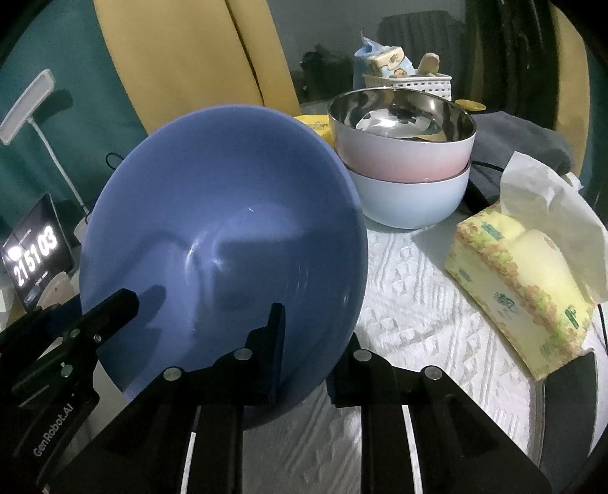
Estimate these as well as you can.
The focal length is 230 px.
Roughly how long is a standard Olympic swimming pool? 50 metres
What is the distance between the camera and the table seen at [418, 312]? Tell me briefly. Relative to the camera, the table seen at [418, 312] sits at a depth of 5.7 in.
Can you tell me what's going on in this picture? A black robotic gripper is at a blue bowl above a table with a white textured cover, with stacked bowls, a tissue pack and a digital clock nearby.
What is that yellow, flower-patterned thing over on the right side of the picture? It's a soft pack of tissues with a white tissue sticking out of the top.
